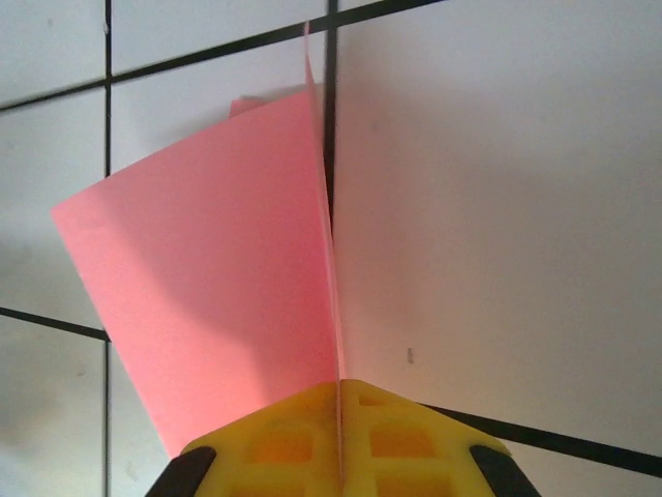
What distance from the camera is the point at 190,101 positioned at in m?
0.14

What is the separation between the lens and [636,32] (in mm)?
77

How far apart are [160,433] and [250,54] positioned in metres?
0.13

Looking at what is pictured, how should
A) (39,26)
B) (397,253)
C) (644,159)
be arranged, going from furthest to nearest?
1. (39,26)
2. (397,253)
3. (644,159)

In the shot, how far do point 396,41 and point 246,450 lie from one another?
9.6 cm

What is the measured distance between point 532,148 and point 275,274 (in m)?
0.07

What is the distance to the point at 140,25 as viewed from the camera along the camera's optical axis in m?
0.15

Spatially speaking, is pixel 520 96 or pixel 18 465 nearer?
pixel 520 96

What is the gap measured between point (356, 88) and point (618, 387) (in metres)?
0.09

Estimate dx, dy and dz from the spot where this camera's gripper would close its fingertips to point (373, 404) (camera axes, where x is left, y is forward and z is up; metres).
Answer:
(-0.006, -0.015, 0.005)

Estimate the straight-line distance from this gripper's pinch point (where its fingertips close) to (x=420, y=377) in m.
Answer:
0.02

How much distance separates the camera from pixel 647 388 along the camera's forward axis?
7.8 centimetres

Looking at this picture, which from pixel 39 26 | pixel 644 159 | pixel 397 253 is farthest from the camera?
pixel 39 26

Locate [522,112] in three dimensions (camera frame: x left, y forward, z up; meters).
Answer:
(-0.041, 0.087, 0.030)

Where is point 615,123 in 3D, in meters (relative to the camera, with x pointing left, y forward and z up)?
(-0.056, 0.079, 0.025)

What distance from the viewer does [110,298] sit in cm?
15.7

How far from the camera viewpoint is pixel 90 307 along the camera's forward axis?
166 millimetres

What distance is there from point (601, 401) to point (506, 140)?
57 mm

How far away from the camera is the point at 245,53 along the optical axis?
0.406ft

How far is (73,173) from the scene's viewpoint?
0.17 metres

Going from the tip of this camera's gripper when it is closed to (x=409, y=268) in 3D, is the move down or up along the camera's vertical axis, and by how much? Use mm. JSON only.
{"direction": "up", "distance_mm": 31}

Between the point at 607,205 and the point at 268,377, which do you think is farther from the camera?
the point at 268,377

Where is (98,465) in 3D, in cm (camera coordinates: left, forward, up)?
(9.6, 16.7, -8.8)

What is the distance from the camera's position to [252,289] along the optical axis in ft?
0.40

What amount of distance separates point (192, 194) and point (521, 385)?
0.11m

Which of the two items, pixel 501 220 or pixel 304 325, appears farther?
pixel 304 325

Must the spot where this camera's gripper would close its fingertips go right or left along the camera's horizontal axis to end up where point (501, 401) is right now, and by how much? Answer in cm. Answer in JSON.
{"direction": "right", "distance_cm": 3.6}
